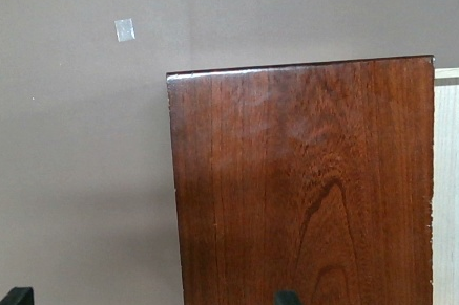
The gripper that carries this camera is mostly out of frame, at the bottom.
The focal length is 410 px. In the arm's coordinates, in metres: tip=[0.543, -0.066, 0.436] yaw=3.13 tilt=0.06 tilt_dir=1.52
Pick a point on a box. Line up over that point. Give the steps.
Box: pixel (303, 225)
Spot straight below the gripper: (174, 143)
Gap right in the picture ≈ 0.130 m
Gap up in the picture ≈ -0.056 m
Picture right, in the arm's axes = (cos(yaw), sin(yaw)) = (cos(3.13), sin(3.13)) = (-1.000, 0.012)
Picture up, in the arm's axes = (-sin(yaw), cos(yaw)) = (-0.012, -1.000)
Move = gap right * picture right + gap up * picture up = 0.130 * (-1.000, 0.012) + (-0.056) * (-0.012, -1.000) = (-0.129, 0.058) m
Goal = tip + move = (0.543, -0.066) + (-0.129, 0.058) = (0.414, -0.008) m
Distance to move = sqrt((-0.129)^2 + 0.058^2) = 0.141 m
Lined up already (within 0.02 m)? 0.141 >= 0.02, so no
